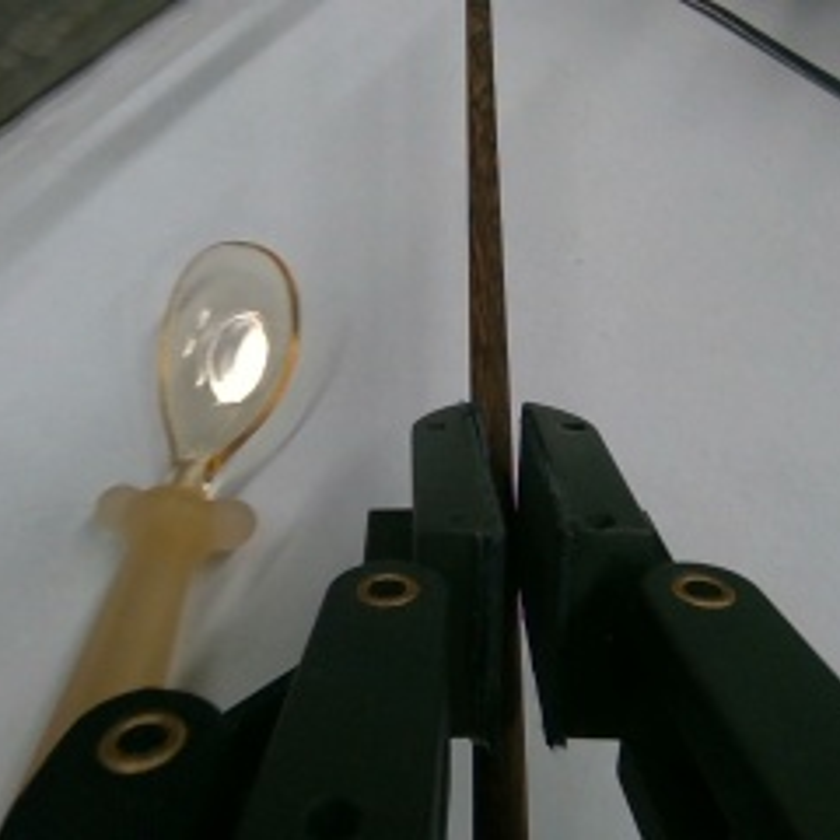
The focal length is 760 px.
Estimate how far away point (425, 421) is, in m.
0.10
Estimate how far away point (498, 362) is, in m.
0.11
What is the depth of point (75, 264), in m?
0.17
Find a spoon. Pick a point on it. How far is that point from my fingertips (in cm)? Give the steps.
Where the fingertips would meet: pixel (495, 470), depth ≈ 11.4 cm
Spoon: pixel (225, 341), depth ≈ 15.9 cm
Ahead = object depth - fingertip depth = 15.9 - 11.4 = 4.5 cm
Right of the fingertips ≈ -5.3 cm
Down from the fingertips ≈ -2.4 cm
Distance = sqrt(ahead^2 + right^2 + down^2) = sqrt(4.5^2 + (-5.3)^2 + (-2.4)^2) = 7.4 cm
